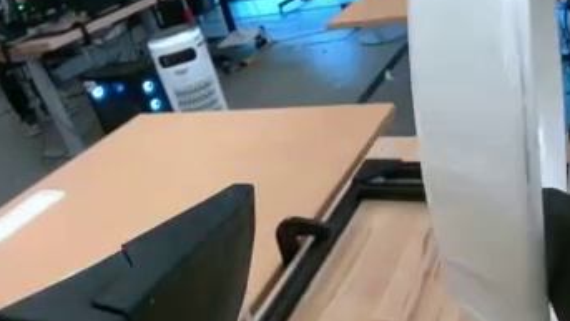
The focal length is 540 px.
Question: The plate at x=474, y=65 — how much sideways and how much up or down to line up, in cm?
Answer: The offset is 1.2 cm to the right and 3.2 cm up.

